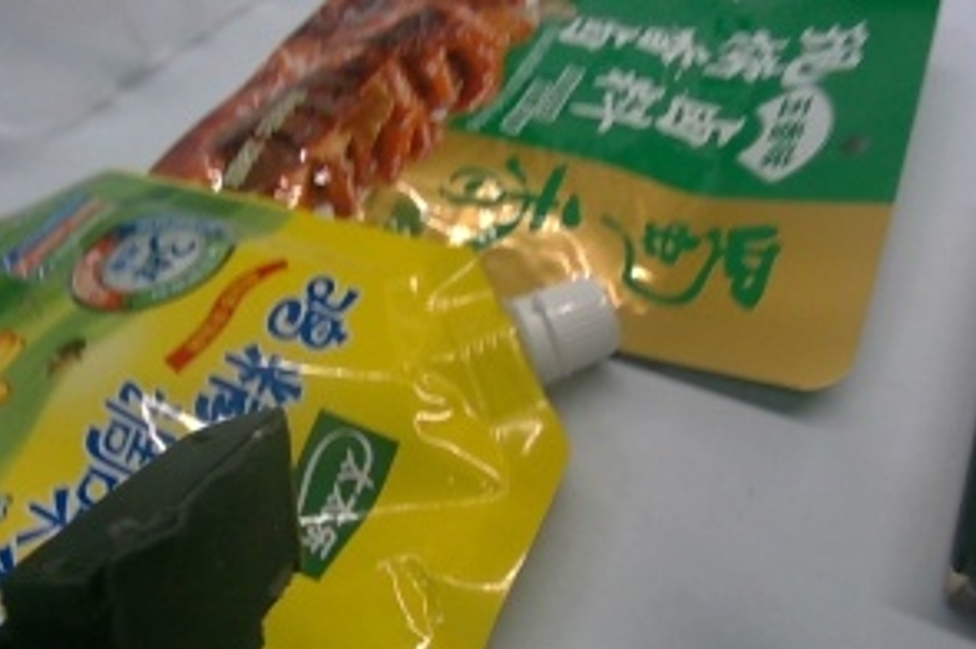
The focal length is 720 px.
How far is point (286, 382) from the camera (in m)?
0.155
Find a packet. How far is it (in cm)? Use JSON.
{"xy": [650, 144], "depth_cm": 21.4}
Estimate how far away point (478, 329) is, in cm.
16.3
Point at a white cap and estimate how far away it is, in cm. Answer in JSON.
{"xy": [567, 322], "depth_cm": 16.1}
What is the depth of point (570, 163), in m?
0.211
